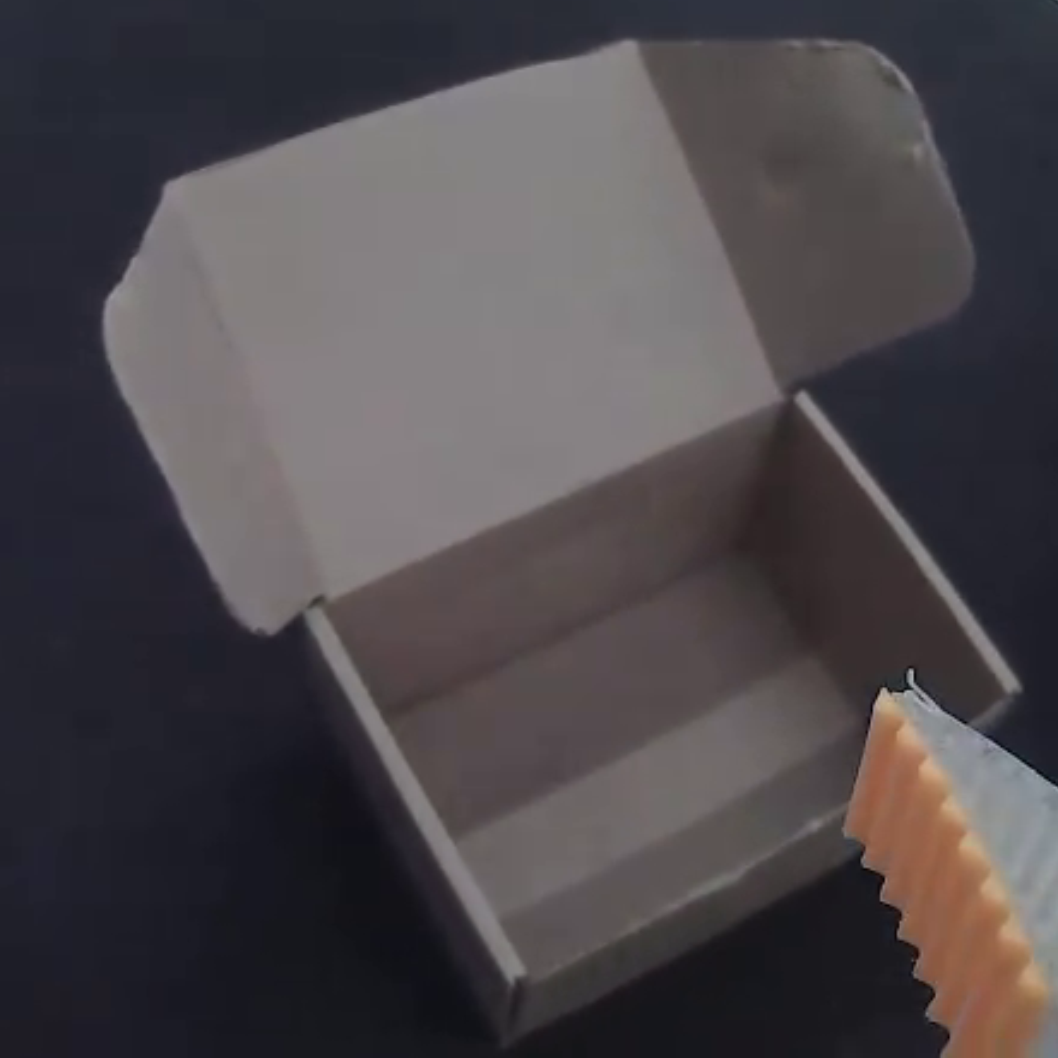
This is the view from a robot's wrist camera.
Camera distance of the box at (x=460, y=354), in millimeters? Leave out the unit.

381

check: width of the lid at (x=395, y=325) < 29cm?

yep

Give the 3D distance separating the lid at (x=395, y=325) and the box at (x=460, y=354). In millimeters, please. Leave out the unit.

21

